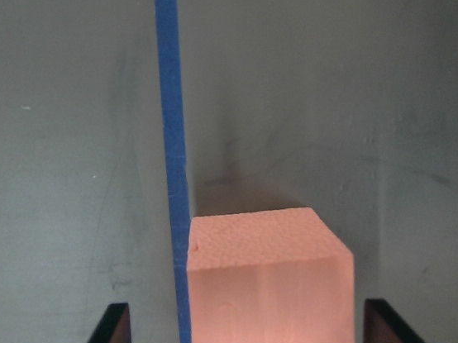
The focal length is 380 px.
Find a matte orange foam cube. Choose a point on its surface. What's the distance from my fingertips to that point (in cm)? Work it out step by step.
Where the fingertips would meet: pixel (244, 309), depth: about 16.0 cm
Matte orange foam cube: pixel (272, 273), depth: about 13.4 cm
Forward = object depth - fingertip depth = 13.4 - 16.0 = -2.6 cm
Right of the fingertips: about 0.8 cm
Down from the fingertips: about -2.2 cm
Total distance = sqrt(forward^2 + right^2 + down^2) = sqrt((-2.6)^2 + 0.8^2 + (-2.2)^2) = 3.5 cm
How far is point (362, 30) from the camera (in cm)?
17.5
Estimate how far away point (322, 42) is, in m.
0.175
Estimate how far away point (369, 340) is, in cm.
14.1
